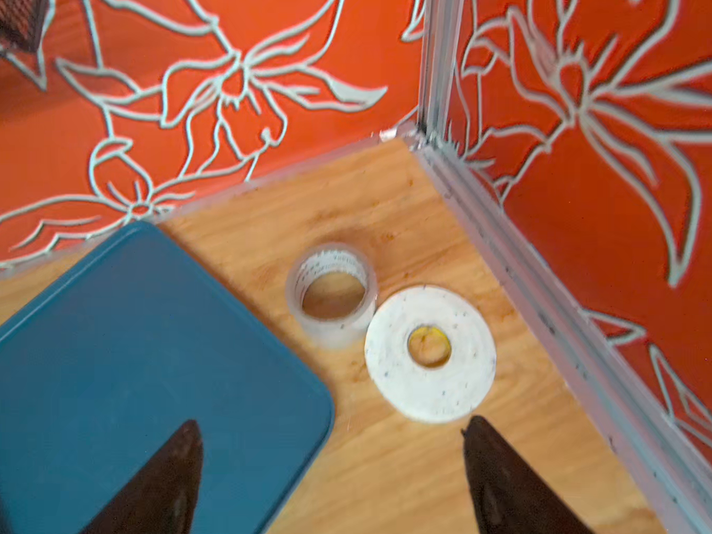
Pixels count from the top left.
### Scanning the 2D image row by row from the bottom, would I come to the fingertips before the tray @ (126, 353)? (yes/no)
Yes.

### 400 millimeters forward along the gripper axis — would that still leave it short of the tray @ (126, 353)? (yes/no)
no

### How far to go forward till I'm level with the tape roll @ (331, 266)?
Estimated 282 millimeters.

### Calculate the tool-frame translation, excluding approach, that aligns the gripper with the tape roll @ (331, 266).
The gripper should go 8 millimeters left and 120 millimeters down.

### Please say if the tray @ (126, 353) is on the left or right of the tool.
My answer: left.

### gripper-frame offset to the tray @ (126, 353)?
Measured from the fingertips in the gripper frame, the tray @ (126, 353) lies 233 millimeters left, 194 millimeters down and 229 millimeters forward.

